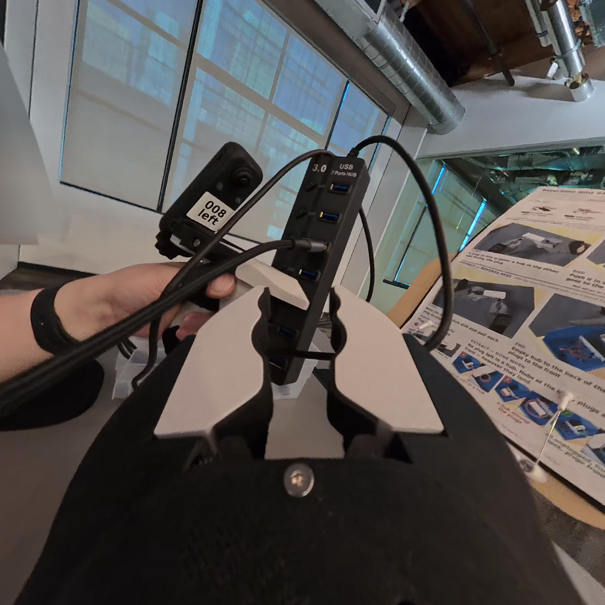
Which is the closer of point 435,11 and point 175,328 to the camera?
point 175,328

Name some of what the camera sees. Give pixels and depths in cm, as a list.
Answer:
- black wristband (49, 319): 20.6 cm
- USB hub (340, 203): 18.1 cm

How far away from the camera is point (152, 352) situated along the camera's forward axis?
17.1 cm

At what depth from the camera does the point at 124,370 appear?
0.30 m

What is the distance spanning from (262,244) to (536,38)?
3.91m

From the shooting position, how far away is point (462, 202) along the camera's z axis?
4.57 meters

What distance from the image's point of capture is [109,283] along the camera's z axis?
206 mm

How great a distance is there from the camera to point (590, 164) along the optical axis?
2.65 m

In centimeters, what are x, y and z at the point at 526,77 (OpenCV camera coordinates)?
(208.3, -209.4, 236.4)

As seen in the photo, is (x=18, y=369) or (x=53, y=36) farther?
(x=53, y=36)

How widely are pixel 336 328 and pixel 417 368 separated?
34 mm

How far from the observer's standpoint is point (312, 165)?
0.20m

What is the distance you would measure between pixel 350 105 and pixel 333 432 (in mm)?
3638

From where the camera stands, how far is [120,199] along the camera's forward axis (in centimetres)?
229.8

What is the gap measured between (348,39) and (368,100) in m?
0.61

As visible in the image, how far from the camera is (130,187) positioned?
2.30m

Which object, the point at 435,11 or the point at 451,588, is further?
the point at 435,11

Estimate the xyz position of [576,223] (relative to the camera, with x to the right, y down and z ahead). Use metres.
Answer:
(0.408, -0.117, 0.378)
